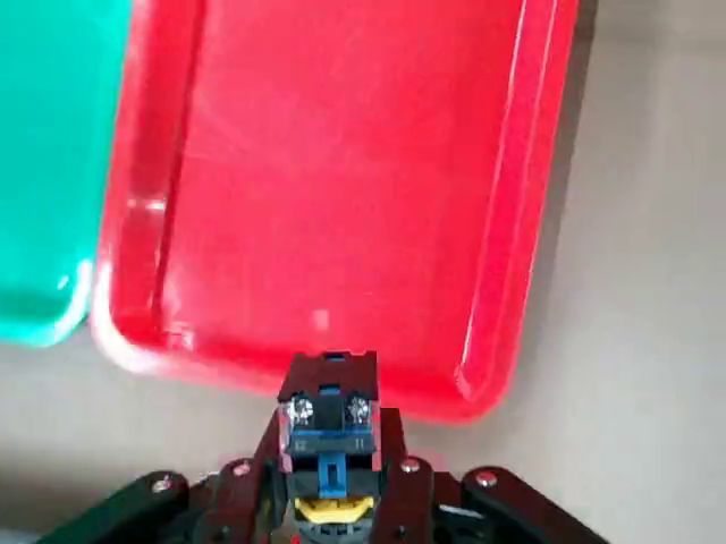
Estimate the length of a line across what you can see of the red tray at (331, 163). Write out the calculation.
Actual size ≈ 25.8 cm
Opposite edges: (115, 153), (538, 215)
Size in pixels = sqrt((538 - 115)^2 + (215 - 153)^2) = 428 px
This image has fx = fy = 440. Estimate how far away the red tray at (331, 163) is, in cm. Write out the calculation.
Distance from the camera = focal length * actual size / size in pixels = 440 * 25.8 / 428 = 26.5 cm
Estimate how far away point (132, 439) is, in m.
0.30
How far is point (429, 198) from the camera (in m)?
0.29
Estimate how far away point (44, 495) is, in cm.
30.5
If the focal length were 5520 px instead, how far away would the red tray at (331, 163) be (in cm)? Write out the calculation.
Distance from the camera = focal length * actual size / size in pixels = 5520 * 25.8 / 428 = 332.7 cm
